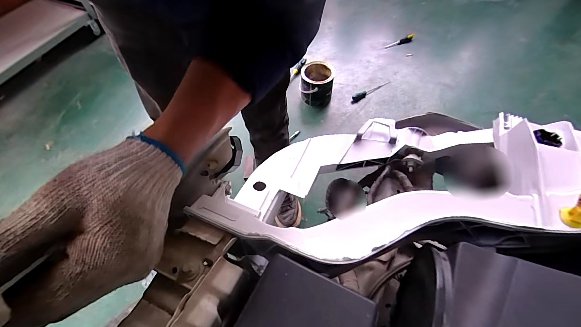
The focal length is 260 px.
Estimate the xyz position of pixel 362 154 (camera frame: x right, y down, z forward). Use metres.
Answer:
(0.133, -0.018, 0.488)

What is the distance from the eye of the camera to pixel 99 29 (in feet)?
5.27

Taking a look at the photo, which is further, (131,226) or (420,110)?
(420,110)

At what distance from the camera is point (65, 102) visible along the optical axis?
140.1cm

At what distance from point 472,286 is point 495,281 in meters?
0.02

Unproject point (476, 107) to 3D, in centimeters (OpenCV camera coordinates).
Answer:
(94.1, -28.2, 133.4)

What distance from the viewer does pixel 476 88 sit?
1403 mm

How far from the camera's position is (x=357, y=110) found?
1.30 meters

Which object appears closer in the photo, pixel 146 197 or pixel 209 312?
pixel 146 197

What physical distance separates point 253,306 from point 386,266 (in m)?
0.26

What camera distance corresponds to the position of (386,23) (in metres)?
1.65

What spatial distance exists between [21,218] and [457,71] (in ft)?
5.95

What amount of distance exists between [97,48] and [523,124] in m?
2.01

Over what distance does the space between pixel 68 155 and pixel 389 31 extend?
6.094ft

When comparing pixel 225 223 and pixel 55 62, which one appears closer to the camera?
pixel 225 223

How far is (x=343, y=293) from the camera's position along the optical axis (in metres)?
0.22

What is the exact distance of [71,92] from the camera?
4.701 ft

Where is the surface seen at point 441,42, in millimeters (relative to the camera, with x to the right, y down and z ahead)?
(884, -706, 1540)

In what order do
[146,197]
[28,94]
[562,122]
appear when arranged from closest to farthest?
[146,197] < [562,122] < [28,94]

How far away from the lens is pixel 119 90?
144.8 centimetres

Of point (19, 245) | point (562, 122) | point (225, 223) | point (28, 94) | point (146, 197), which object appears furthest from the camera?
point (28, 94)

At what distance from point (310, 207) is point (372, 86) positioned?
759mm

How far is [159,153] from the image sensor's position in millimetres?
202
